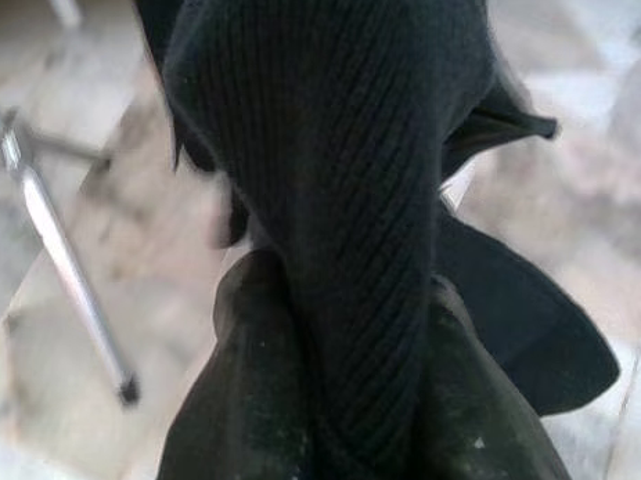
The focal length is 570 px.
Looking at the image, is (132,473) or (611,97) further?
(611,97)

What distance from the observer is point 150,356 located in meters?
0.795

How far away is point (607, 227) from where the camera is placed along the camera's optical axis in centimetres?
88.7

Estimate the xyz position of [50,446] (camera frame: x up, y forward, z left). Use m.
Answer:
(-0.281, 0.733, 0.368)

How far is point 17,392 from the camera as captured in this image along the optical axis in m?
0.775

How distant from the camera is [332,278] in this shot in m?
0.060

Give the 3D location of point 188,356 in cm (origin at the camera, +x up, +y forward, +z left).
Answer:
(-16.7, 79.3, 19.0)

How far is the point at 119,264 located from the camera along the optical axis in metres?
0.878

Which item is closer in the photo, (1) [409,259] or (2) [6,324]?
(1) [409,259]

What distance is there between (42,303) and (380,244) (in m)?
0.907

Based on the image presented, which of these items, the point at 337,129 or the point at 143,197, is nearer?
the point at 337,129

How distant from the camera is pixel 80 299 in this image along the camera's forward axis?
2.269 ft

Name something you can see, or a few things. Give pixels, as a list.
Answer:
- dark knitted garment (328, 136)

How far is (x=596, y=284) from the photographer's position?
83.7 centimetres

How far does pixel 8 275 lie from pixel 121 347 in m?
0.243

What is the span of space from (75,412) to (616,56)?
1122 millimetres

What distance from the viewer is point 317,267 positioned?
0.062 m

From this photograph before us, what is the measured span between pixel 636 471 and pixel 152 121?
3.069ft
